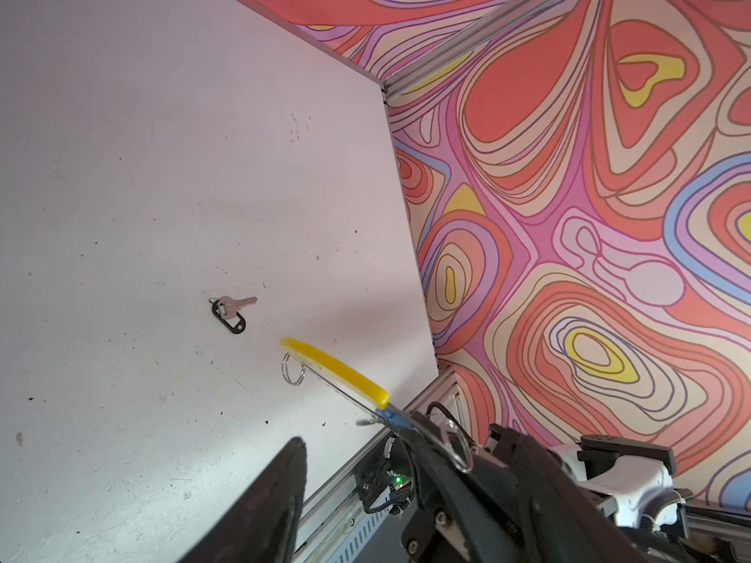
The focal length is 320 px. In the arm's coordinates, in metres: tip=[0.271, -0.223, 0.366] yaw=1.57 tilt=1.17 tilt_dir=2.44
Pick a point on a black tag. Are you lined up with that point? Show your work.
Black tag: at (238, 327)
Where the gripper would land if lowered straight down: (73, 413)
Offset right in the image ≈ 0.132 m
Offset up in the image ≈ 0.089 m
Image right, in the arm's axes = (cos(yaw), sin(yaw)) = (cos(1.57), sin(1.57)) = (0.001, 1.000)
Image up, in the arm's axes = (-sin(yaw), cos(yaw)) = (-1.000, 0.001)
Move = offset right × image right + offset up × image up = 0.132 × (0.001, 1.000) + 0.089 × (-1.000, 0.001) = (-0.089, 0.132) m
New position = tip + move = (0.271, -0.223) + (-0.089, 0.132) = (0.182, -0.091) m
Distance to move = √((-0.089)² + 0.132²) = 0.159 m
Lined up (within 0.02 m)? 0.159 ≥ 0.02, so no
